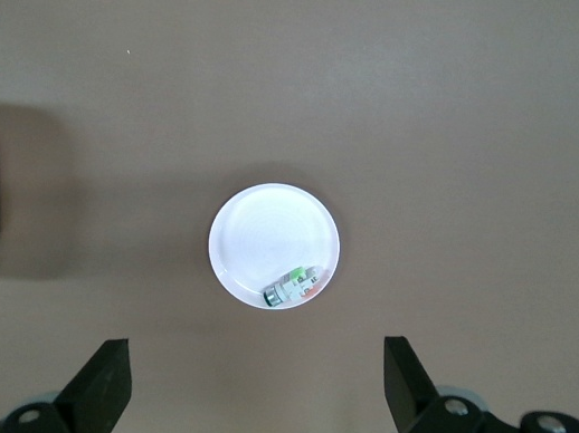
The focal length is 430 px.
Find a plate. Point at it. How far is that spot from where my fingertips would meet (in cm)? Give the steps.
Where the fingertips would meet: pixel (256, 346), depth ~ 16.4 cm
Plate: pixel (274, 229), depth ~ 62.1 cm
Ahead = object depth - fingertip depth = 62.1 - 16.4 = 45.7 cm
Right of the fingertips ~ -0.5 cm
Down from the fingertips ~ -0.2 cm
Distance = sqrt(ahead**2 + right**2 + down**2) = sqrt(45.7**2 + (-0.5)**2 + (-0.2)**2) = 45.7 cm
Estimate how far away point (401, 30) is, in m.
0.576
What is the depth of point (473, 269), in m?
0.628
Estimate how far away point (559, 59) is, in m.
0.578
